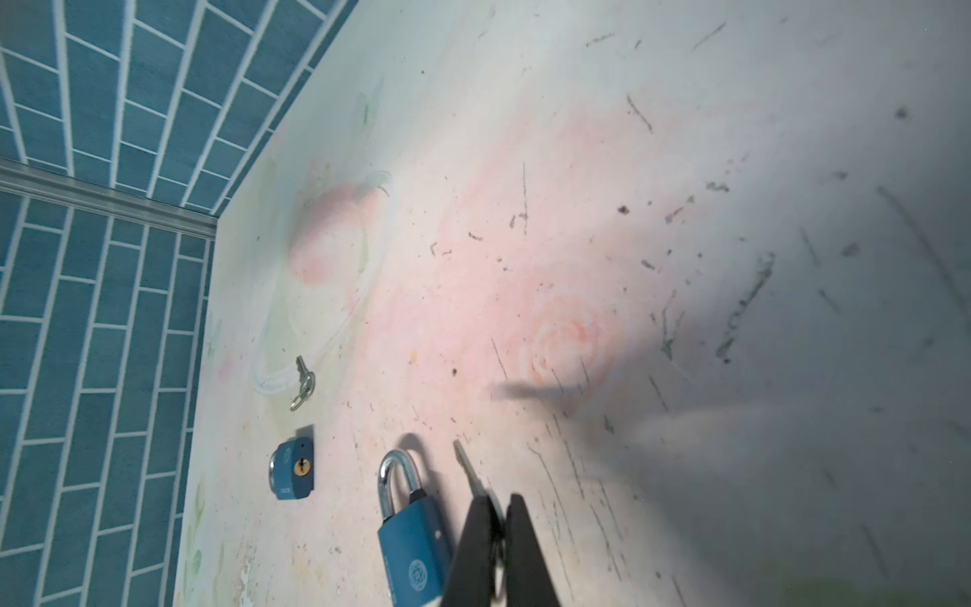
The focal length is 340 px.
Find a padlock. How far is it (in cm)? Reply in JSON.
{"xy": [416, 551], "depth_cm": 14.2}
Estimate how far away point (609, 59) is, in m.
0.12
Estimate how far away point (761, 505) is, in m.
0.08
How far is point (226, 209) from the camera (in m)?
0.57
